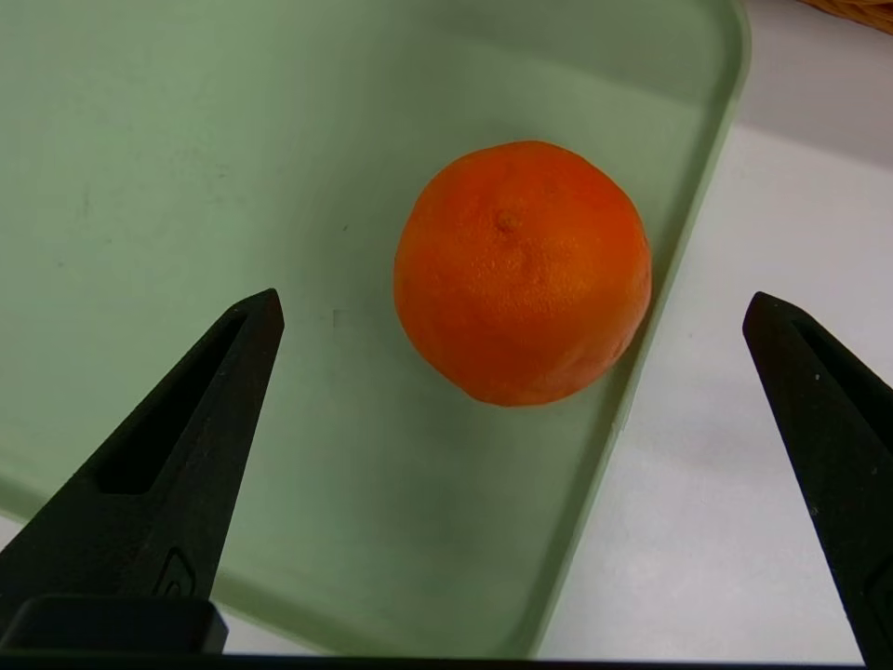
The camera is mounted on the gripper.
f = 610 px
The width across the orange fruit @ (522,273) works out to 7.0 cm.
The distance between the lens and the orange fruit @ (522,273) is 14.5 cm.
